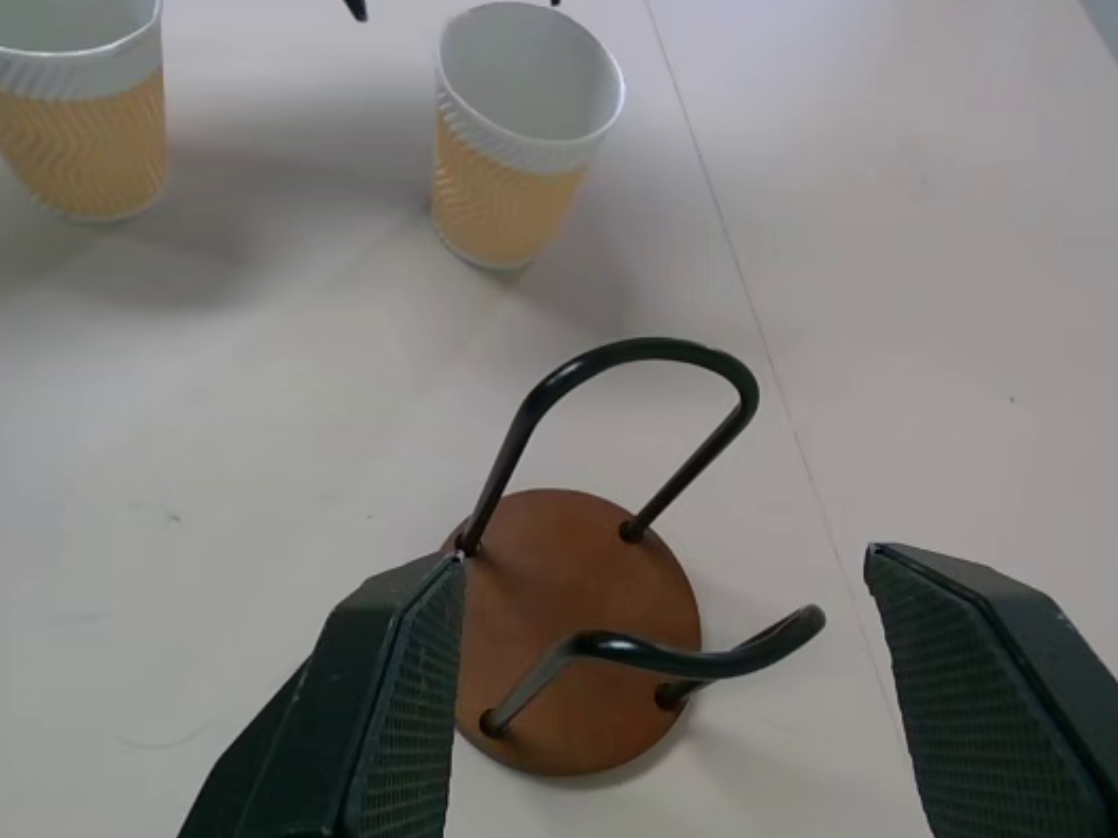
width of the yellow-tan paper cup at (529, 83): 0.060 m
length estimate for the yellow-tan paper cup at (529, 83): 0.099 m
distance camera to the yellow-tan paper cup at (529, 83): 0.344 m
